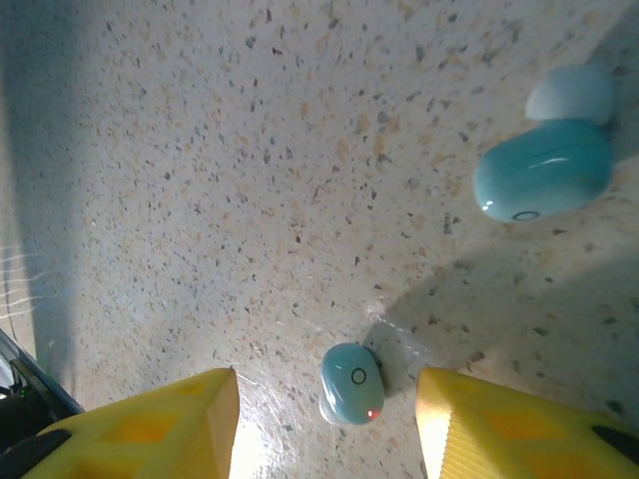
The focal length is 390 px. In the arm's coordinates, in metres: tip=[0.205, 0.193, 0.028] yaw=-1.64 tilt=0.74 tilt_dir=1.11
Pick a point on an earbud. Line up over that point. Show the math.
Earbud: pixel (553, 169)
Where the gripper would land: (352, 371)
Offset right in the image ≈ 0.042 m
Offset up in the image ≈ 0.051 m
Image right, in the arm's axes = (cos(yaw), sin(yaw)) = (cos(-1.64), sin(-1.64)) = (-0.069, -0.998)
Image up, in the arm's axes = (-sin(yaw), cos(yaw)) = (0.998, -0.069)
Move = offset right × image right + offset up × image up = 0.042 × (-0.069, -0.998) + 0.051 × (0.998, -0.069) = (0.048, -0.045) m
New position = tip + move = (0.205, 0.193) + (0.048, -0.045) = (0.253, 0.148) m
Distance to move = √(0.048² + (-0.045)²) = 0.066 m
Lined up before moving (within 0.02 m)? 0.066 ≥ 0.02, so no
